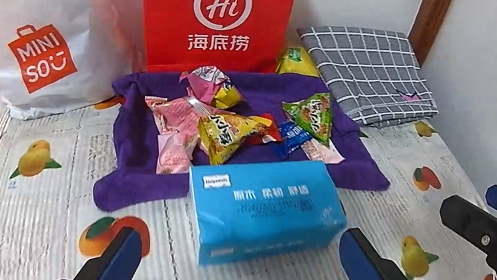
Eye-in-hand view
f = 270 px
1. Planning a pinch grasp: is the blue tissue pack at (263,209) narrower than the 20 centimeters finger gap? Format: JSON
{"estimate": true}
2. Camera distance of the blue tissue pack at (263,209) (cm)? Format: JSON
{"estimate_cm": 25.3}
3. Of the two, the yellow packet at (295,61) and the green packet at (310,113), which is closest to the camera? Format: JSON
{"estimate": "green packet"}
